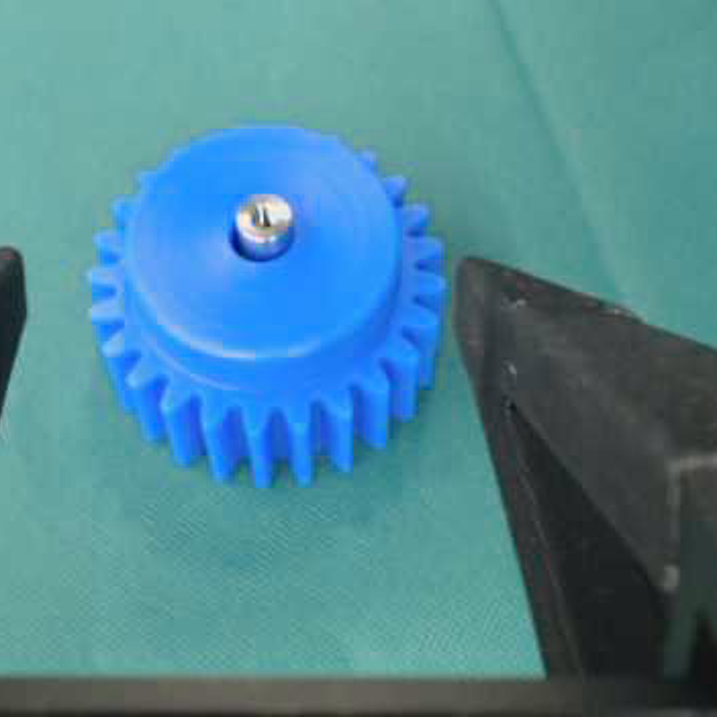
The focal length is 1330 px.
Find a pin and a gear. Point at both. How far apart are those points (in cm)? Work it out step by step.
Pin: at (260, 225), depth: about 27.7 cm
Gear: at (266, 299), depth: about 27.3 cm
Offset across the image: about 1.5 cm
Depth offset = 27.7 - 27.3 = 0.4 cm
Total distance = sqrt(offset across the image^2 + depth offset^2) = sqrt(1.5^2 + 0.4^2) = 1.6 cm
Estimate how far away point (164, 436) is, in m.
0.302
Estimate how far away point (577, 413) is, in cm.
11.9
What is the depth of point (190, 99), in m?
0.358
